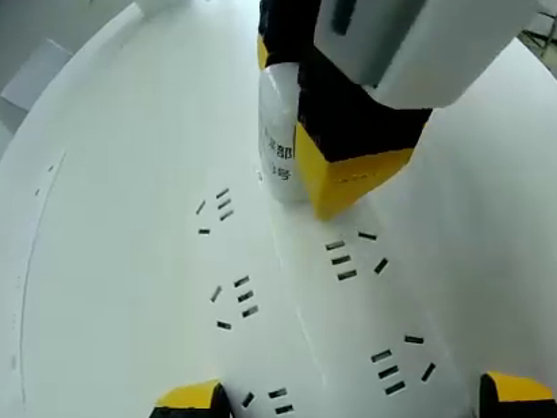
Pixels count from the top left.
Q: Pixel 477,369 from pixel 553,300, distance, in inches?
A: about 2.4 in
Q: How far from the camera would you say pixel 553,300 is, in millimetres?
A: about 91 mm
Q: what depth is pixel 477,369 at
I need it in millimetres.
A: about 90 mm
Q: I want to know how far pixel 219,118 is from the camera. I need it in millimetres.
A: about 216 mm
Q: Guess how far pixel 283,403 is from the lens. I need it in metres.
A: about 0.084 m
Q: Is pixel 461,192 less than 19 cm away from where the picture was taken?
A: yes
